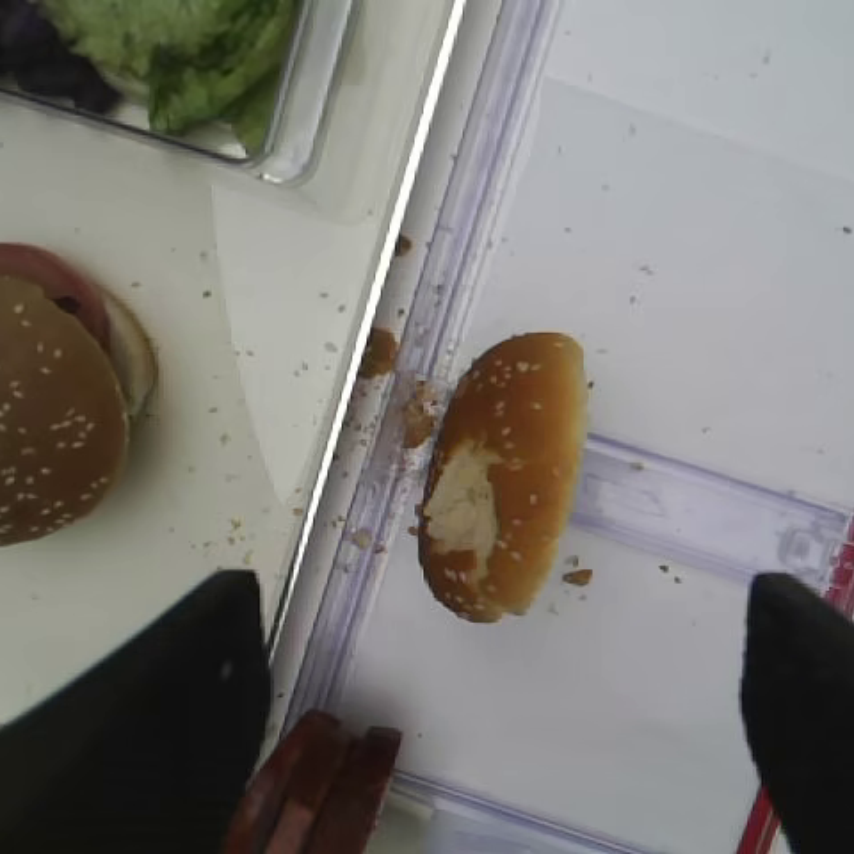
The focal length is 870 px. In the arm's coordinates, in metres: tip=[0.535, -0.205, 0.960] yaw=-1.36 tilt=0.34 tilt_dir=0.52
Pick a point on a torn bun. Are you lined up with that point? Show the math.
Torn bun: pixel (497, 474)
Where the gripper would land: (546, 502)
Offset right in the picture ≈ -0.014 m
Offset up in the picture ≈ 0.007 m
Picture right, in the arm's axes = (cos(yaw), sin(yaw)) = (cos(-1.36), sin(-1.36)) = (0.209, -0.978)
Picture up, in the arm's axes = (-sin(yaw), cos(yaw)) = (0.978, 0.209)
Move = offset right · picture right + offset up · picture up = -0.014 · (0.209, -0.978) + 0.007 · (0.978, 0.209) = (0.004, 0.015) m
New position = tip + move = (0.535, -0.205) + (0.004, 0.015) = (0.539, -0.190) m
Distance to move = √(0.004² + 0.015²) = 0.016 m
Lined up (within 0.02 m)? 0.016 < 0.02, so yes
